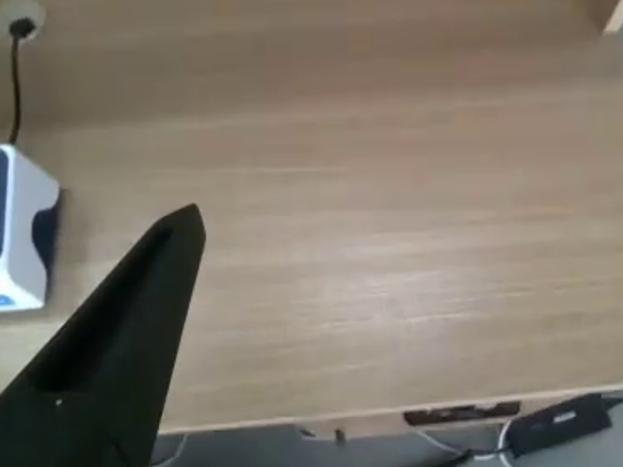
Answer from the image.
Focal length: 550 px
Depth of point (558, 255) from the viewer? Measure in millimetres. around 428 mm
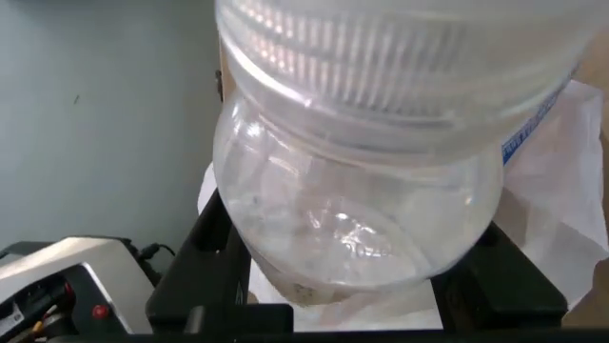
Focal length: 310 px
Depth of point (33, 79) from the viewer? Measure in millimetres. around 1157 mm
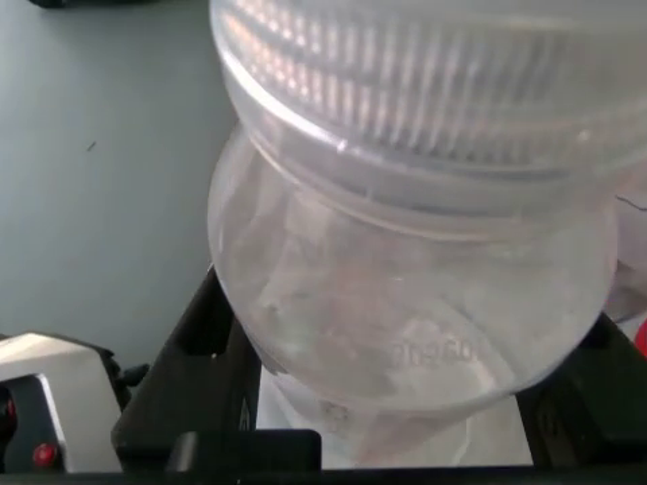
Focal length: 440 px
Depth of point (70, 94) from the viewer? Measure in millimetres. around 1285 mm
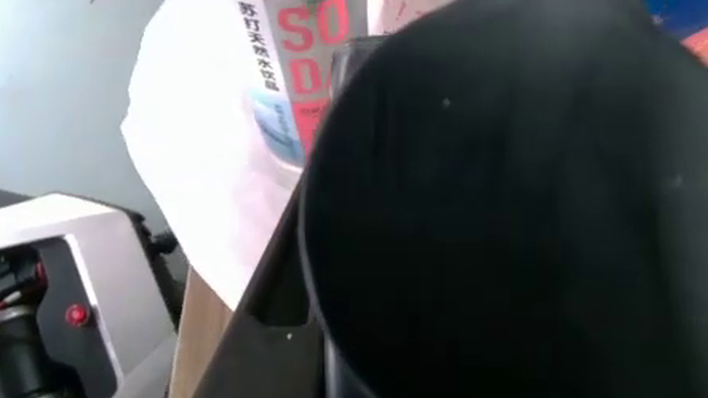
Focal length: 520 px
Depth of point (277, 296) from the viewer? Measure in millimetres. around 90 mm
